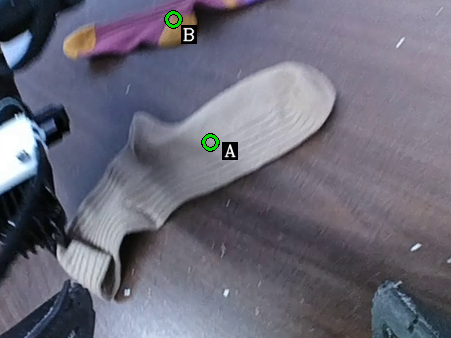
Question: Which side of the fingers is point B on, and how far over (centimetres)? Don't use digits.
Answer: left: six centimetres

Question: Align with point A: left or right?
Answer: left

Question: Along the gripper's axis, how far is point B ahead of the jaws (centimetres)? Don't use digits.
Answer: twenty-nine centimetres

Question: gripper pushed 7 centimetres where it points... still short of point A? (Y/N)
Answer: Y

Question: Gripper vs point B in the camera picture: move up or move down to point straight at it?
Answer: up

